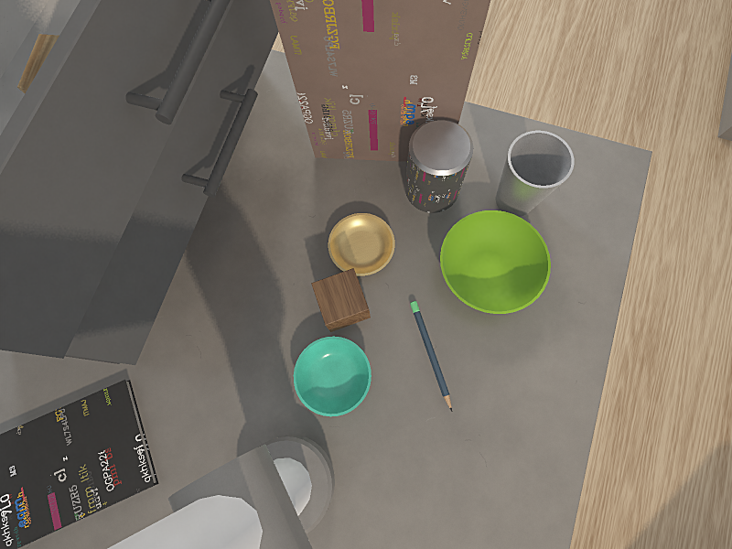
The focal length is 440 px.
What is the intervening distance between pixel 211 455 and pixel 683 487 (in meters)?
1.156

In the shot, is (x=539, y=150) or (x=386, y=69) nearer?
(x=386, y=69)

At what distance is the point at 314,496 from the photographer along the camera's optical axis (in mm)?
473

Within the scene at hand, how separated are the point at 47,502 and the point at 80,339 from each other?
0.305m

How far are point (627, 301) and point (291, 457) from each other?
1092mm

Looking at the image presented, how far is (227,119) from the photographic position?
46.7cm

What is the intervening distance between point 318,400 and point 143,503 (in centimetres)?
23.5

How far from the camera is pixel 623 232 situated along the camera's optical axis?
57.8 cm

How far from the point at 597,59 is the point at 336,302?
1.428 metres

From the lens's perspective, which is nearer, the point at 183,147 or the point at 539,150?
the point at 183,147

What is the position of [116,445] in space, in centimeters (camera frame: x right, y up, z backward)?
(-29.6, -20.2, -51.9)

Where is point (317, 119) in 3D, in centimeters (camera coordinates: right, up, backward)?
(-6.1, 19.2, -54.1)

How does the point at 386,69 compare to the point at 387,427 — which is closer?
the point at 386,69

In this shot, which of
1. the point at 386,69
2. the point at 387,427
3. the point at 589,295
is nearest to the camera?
the point at 386,69

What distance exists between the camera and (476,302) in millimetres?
543

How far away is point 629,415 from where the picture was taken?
3.704ft

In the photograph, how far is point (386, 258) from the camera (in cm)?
56.8

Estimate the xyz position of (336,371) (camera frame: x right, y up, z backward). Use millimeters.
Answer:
(-37, -120, -539)

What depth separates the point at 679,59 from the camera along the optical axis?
142.5 centimetres

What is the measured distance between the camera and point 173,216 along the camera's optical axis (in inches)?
16.46

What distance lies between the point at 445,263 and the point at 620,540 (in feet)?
3.186

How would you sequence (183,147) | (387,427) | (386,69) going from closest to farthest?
(183,147), (386,69), (387,427)

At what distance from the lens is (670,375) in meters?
1.152
